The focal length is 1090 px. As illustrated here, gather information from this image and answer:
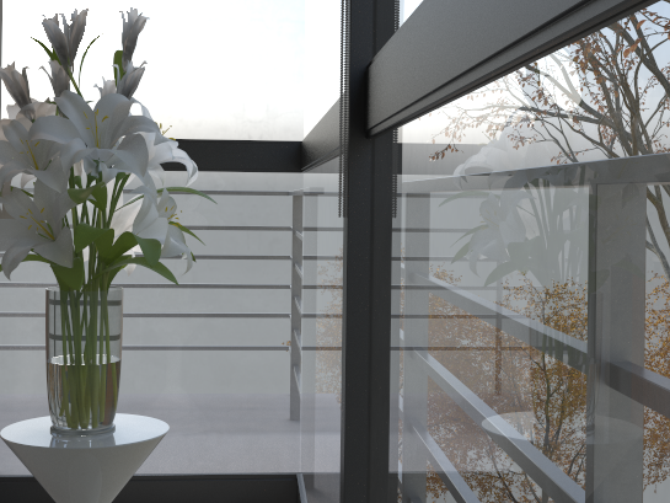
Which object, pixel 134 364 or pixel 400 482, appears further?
pixel 134 364

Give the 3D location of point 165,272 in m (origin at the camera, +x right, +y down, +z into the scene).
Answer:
(-0.31, 0.04, 1.98)

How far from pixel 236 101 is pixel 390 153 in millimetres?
3157

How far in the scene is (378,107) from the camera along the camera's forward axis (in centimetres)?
122

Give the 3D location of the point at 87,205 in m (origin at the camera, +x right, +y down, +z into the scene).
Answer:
(-0.50, -0.09, 2.21)

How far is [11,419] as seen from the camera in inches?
312

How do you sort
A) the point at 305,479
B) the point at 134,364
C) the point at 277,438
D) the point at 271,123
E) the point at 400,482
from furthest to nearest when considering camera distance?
1. the point at 277,438
2. the point at 271,123
3. the point at 134,364
4. the point at 305,479
5. the point at 400,482

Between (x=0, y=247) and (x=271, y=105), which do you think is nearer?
(x=0, y=247)

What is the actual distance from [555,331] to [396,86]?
72.5 inches

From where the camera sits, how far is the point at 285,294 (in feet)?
18.1

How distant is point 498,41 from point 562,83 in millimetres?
1044

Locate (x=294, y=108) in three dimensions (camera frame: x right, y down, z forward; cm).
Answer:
(-22, -76, 579)

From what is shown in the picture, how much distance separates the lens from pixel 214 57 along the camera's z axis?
566 centimetres

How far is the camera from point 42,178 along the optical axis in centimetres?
186

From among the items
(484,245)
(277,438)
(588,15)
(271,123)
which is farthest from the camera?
(277,438)

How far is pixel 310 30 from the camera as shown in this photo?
144 inches

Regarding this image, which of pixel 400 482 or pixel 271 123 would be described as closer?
pixel 400 482

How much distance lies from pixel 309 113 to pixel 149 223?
1734mm

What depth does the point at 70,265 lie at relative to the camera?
6.13 feet

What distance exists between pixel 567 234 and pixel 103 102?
0.87m

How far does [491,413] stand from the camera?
8.71 ft

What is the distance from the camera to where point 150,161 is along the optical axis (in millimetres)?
2080

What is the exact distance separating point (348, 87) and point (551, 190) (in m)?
0.38
